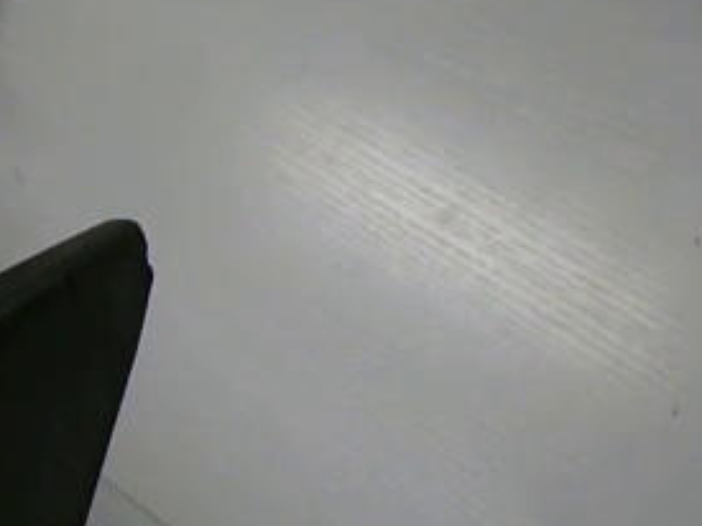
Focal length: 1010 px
**How do pixel (54,386) and pixel (483,197) compare, which is closer to the camera?**
Pixel (54,386)

**Say the depth of pixel (248,95).**
Approximately 44.4 centimeters

**If I drew a straight line from pixel (621,16) to pixel (54,386), how long would it be?**
Approximately 32.1 centimeters

**Pixel (371,44) is how far from the camera?**
Approximately 42.7 centimeters

